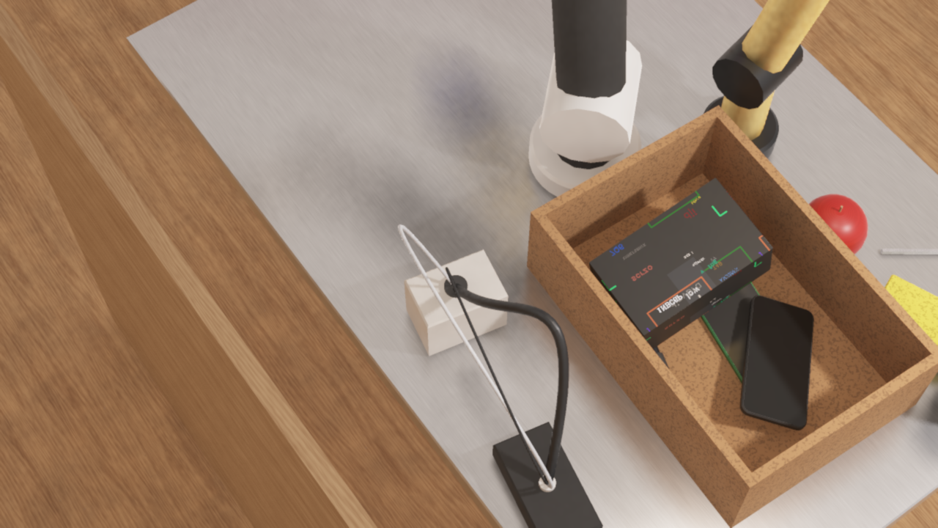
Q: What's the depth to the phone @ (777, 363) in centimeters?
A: Approx. 159 cm
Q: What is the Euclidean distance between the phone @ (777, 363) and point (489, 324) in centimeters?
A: Approx. 32 cm
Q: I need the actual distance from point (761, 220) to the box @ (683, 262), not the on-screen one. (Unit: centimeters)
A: Approx. 16 cm
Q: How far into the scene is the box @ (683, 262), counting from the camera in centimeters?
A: Approx. 156 cm
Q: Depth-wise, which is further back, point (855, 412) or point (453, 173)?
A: Point (453, 173)
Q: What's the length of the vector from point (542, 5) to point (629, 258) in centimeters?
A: Approx. 45 cm
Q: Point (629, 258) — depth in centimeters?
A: Approx. 157 cm
